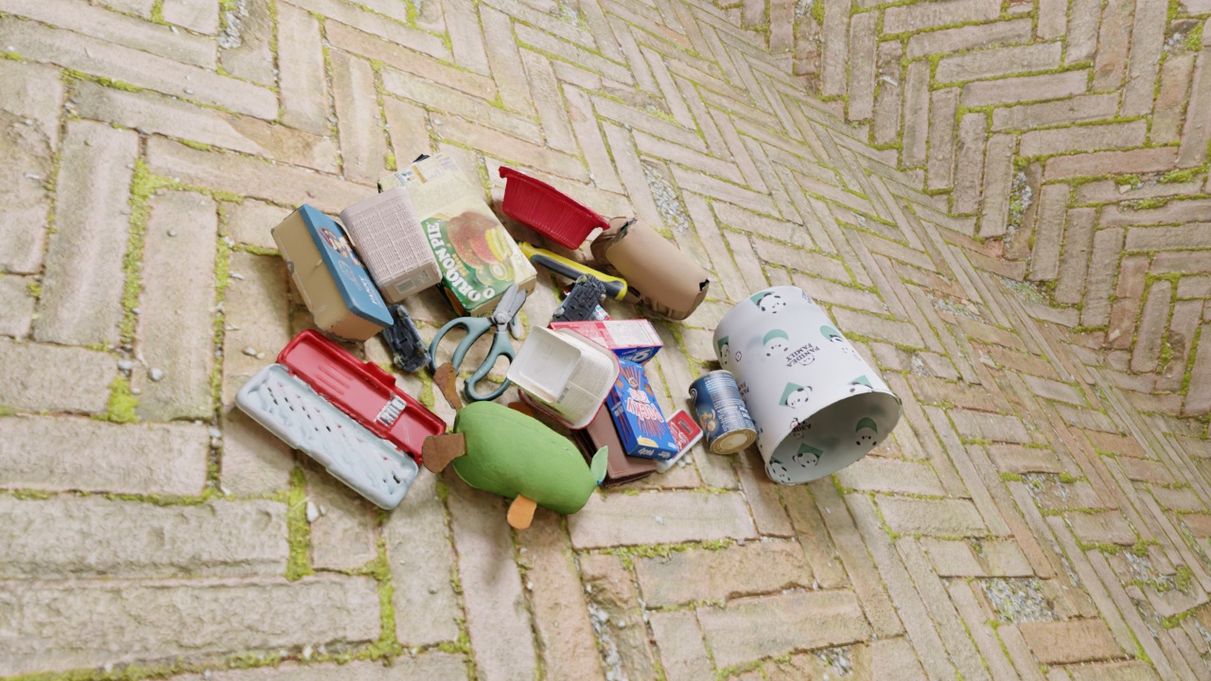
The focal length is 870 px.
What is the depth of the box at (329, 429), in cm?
95.1
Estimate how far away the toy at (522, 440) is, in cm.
101.9
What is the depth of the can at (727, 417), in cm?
133.0
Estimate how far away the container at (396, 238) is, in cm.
110.4
